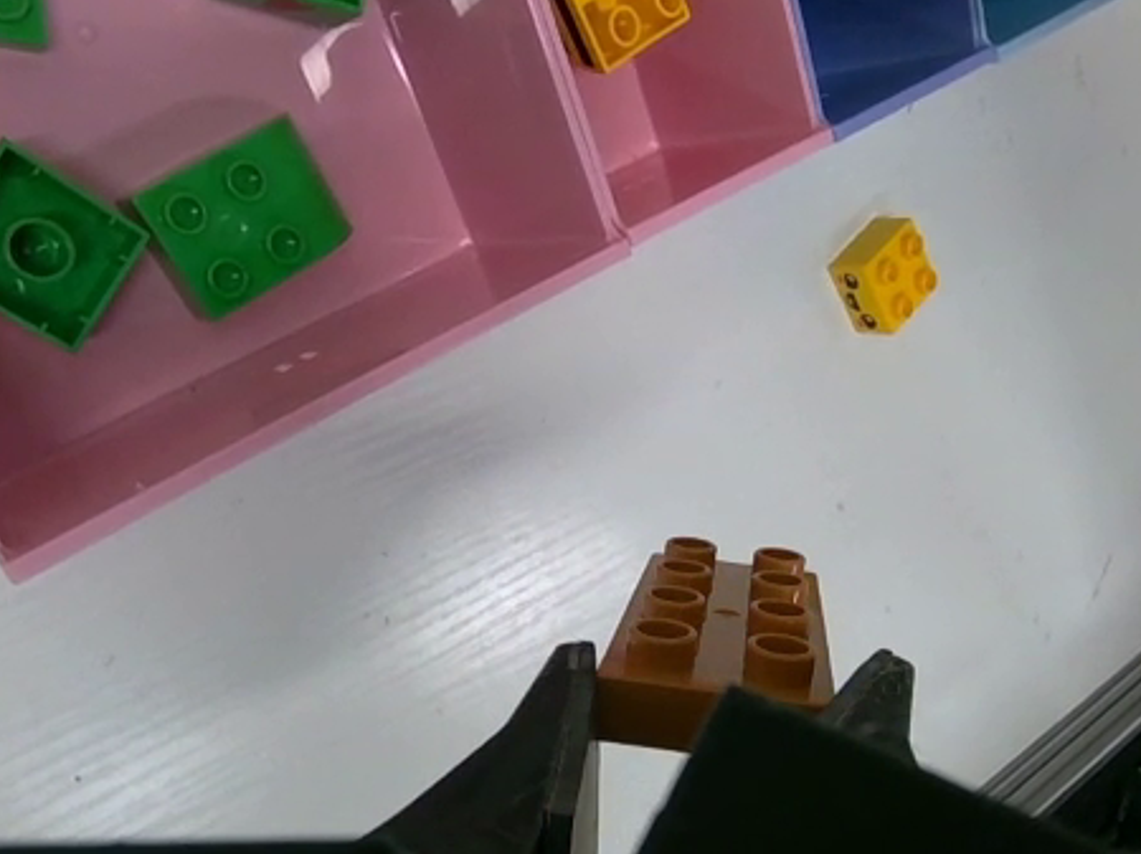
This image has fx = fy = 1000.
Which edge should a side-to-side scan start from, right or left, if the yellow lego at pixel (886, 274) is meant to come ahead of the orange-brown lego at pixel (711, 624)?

right

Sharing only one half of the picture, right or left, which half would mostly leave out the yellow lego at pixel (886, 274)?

left

